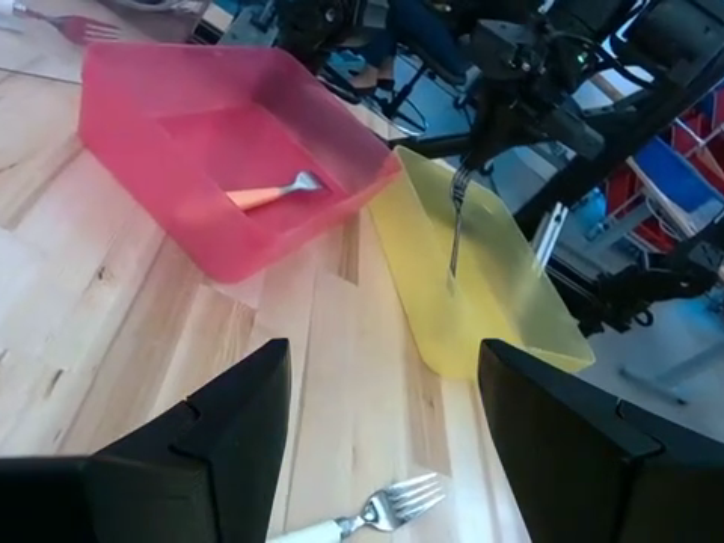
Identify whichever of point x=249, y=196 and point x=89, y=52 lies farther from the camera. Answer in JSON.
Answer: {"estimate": "point x=249, y=196"}
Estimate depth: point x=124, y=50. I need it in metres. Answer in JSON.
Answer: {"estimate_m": 0.332}
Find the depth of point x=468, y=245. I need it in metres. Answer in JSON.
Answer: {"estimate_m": 0.638}
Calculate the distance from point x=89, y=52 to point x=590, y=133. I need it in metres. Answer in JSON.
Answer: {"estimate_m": 0.380}
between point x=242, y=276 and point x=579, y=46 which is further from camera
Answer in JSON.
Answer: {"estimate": "point x=579, y=46"}
